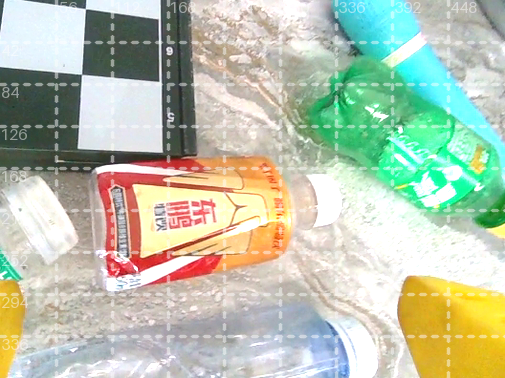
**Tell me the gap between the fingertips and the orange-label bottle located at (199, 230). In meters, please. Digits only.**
0.073

